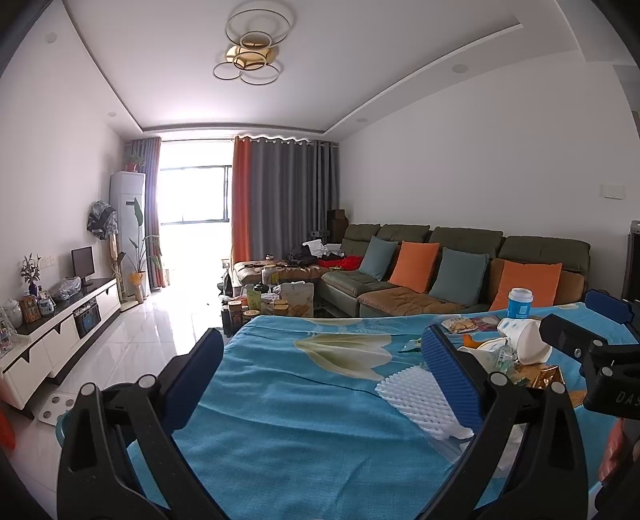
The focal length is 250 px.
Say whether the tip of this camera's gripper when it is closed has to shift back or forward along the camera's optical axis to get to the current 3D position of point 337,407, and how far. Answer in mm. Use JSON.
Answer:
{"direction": "forward", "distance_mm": 87}

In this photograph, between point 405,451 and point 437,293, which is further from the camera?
point 437,293

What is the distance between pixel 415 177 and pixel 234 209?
2.519 m

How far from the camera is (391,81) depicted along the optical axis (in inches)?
85.73

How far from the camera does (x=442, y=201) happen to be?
2.154 metres

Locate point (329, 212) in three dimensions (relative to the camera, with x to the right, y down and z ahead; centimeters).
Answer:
(12.2, -74.6, 395.3)

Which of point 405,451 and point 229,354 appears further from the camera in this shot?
point 229,354

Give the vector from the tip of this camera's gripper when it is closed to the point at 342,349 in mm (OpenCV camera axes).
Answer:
(30, 97, 212)

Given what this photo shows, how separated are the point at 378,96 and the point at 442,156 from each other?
3.583ft

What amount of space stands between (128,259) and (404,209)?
3.429 meters

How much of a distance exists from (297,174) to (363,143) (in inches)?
45.55

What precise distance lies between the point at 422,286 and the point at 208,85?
2.949 meters

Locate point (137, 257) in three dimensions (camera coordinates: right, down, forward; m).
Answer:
(-2.373, -0.012, 2.518)

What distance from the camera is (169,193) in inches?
126.06

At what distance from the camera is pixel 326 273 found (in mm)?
2533

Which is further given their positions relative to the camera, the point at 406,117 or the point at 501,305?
the point at 406,117

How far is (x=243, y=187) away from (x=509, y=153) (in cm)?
337.2

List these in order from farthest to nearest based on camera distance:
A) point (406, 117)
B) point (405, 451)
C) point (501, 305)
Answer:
point (406, 117) → point (501, 305) → point (405, 451)

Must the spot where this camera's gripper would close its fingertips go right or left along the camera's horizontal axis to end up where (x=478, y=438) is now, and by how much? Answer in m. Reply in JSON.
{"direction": "right", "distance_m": 0.039}

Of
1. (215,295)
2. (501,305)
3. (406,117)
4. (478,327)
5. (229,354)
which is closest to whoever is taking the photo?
(229,354)

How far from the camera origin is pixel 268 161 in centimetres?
356.5

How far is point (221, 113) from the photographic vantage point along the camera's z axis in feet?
8.709

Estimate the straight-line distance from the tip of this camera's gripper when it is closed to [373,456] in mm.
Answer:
134

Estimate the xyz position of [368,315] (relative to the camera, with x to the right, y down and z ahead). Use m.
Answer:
(0.361, 0.438, 1.854)

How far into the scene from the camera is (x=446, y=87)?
6.283ft

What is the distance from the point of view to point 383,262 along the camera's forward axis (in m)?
2.338

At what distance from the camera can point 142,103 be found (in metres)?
1.881
